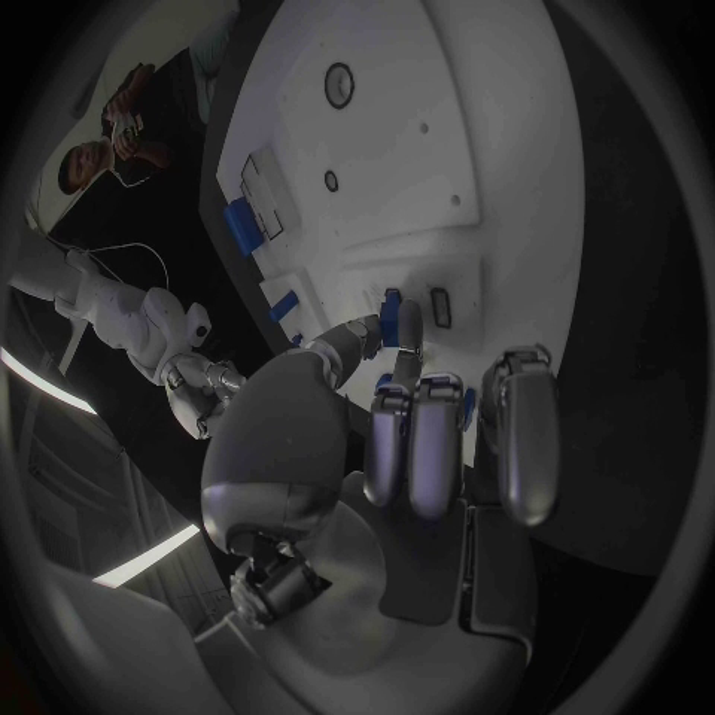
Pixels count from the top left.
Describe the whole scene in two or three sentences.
A wide, round-edged view looks past a grey and silver robot hand toward a white work surface with holes, slots and several blue pieces. The hand's thumb and a finger are at a blue block near a dark-rimmed slot. To the left are another robot arm and a person in dark clothing holding something, with bright strip lights nearby.
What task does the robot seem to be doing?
Probably fitting a blue block into a slot
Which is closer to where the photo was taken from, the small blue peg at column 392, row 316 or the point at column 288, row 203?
the small blue peg at column 392, row 316
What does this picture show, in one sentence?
A robot hand reaches over a white board with shaped openings and holds a blue piece between its fingers, while a person stands in the background.
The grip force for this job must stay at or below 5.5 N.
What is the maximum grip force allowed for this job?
5.5 N
